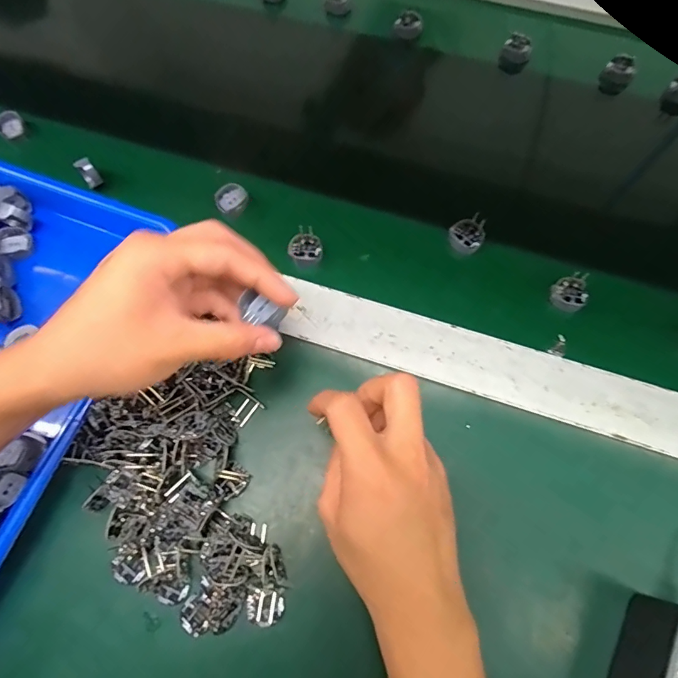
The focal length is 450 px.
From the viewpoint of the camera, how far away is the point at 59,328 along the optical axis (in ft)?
0.71

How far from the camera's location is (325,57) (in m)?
0.86

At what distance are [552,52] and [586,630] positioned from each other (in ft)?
2.48

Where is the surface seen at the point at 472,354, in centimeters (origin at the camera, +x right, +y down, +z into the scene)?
(10.3, 1.2, 34.5)

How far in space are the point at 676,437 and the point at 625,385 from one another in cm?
4.8

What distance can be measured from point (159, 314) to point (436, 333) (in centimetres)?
21.3

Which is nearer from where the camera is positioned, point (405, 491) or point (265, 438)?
point (405, 491)

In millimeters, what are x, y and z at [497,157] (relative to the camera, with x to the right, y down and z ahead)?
(279, -320, 785)

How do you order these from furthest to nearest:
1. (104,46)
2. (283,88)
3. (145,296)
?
(104,46), (283,88), (145,296)

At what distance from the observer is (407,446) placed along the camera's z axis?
23.5 centimetres

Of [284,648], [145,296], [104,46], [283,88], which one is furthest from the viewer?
[104,46]

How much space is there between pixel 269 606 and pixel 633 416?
11.38 inches

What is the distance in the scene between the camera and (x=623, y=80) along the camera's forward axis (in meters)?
0.45

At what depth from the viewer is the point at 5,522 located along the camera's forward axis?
0.28 m

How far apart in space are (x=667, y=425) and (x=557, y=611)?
154mm

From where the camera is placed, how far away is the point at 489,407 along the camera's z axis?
1.100 ft

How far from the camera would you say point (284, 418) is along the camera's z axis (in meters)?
0.34

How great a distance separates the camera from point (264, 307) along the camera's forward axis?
0.27 meters

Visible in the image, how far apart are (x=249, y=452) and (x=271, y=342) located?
11.5 centimetres

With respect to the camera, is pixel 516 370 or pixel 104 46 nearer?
pixel 516 370

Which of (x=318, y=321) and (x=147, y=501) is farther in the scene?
(x=318, y=321)

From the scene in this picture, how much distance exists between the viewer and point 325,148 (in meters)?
0.96

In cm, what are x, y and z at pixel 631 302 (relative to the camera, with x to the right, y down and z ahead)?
(24.2, -3.0, 36.8)
